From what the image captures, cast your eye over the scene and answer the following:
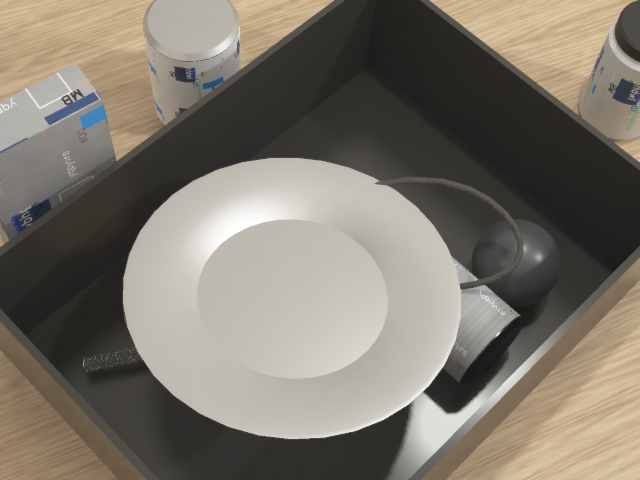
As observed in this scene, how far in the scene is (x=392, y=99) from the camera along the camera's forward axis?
0.920 meters

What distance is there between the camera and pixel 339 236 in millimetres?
761

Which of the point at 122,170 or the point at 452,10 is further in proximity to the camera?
the point at 452,10

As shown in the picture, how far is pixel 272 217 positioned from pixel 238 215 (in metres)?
0.025

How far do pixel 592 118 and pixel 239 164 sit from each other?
12.54 inches

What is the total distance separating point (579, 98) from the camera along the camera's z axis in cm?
93.4

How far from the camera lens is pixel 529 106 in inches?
31.67

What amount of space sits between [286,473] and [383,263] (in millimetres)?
165

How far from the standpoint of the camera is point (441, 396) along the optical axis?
79.2 cm

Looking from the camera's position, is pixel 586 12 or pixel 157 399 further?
pixel 586 12

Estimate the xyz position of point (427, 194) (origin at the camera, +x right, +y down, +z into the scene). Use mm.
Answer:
(88, -37, 876)

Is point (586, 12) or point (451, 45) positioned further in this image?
point (586, 12)

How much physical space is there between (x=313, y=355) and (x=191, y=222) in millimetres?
132

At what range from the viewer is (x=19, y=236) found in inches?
27.88

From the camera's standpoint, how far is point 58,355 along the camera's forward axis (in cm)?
79.3

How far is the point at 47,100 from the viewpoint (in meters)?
0.691

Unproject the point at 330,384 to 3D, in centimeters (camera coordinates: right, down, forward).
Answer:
(0.7, 9.3, 68.4)

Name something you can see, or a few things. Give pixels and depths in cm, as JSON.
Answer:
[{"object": "can", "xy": [189, 51], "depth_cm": 80.1}]
